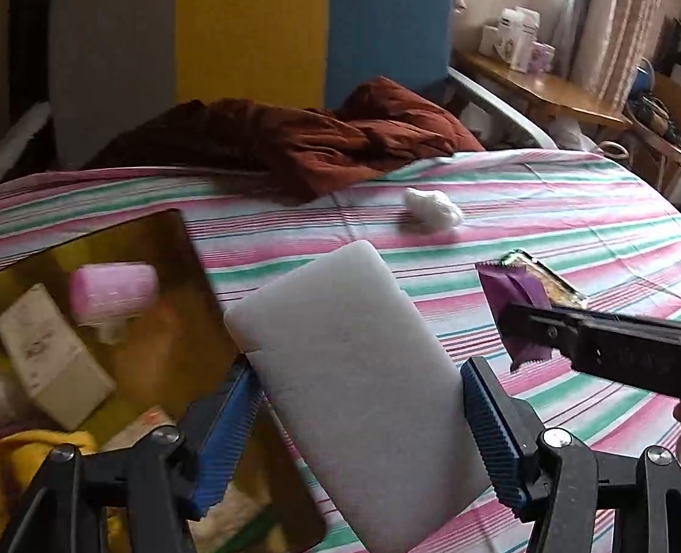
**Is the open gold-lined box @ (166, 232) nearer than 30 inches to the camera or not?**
yes

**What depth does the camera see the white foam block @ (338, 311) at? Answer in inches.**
4.6 inches

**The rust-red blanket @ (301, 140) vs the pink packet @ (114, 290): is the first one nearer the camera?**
no

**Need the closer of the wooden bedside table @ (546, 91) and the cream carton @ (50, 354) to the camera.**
the cream carton

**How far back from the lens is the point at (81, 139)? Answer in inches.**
30.5 inches

